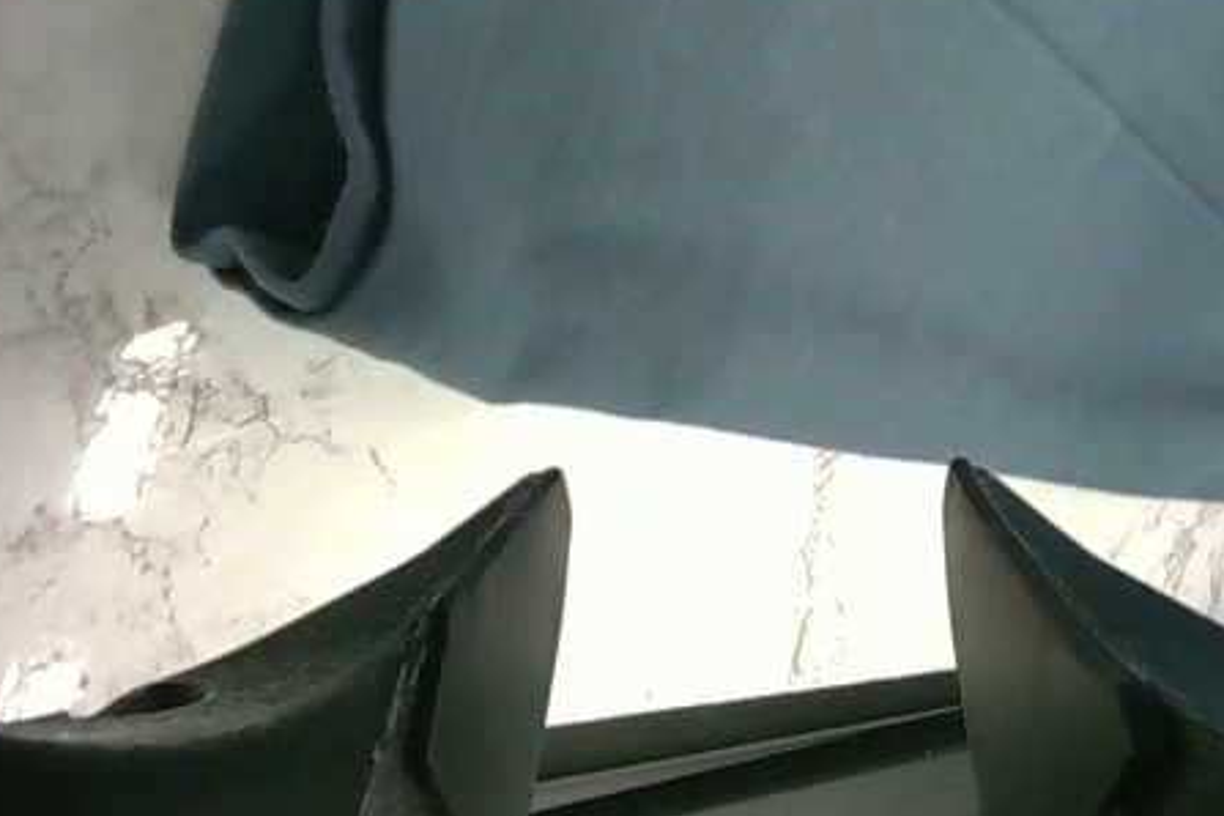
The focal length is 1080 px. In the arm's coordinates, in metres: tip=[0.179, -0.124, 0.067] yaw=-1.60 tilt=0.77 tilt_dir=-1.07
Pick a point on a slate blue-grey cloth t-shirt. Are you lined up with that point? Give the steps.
Slate blue-grey cloth t-shirt: at (1061, 88)
Spot straight below the gripper: (556, 353)
Gap right in the picture ≈ 0.147 m
Gap up in the picture ≈ 0.017 m
Picture right, in the arm's axes = (cos(yaw), sin(yaw)) = (cos(-1.60), sin(-1.60)) = (-0.029, -1.000)
Picture up, in the arm's axes = (-sin(yaw), cos(yaw)) = (1.000, -0.029)
Move = gap right × picture right + gap up × picture up = 0.147 × (-0.029, -1.000) + 0.017 × (1.000, -0.029) = (0.013, -0.147) m
Goal = tip + move = (0.179, -0.124) + (0.013, -0.147) = (0.192, -0.271) m
Distance to move = √(0.013² + (-0.147)²) = 0.148 m
Lined up (within 0.02 m)? 0.148 ≥ 0.02, so no
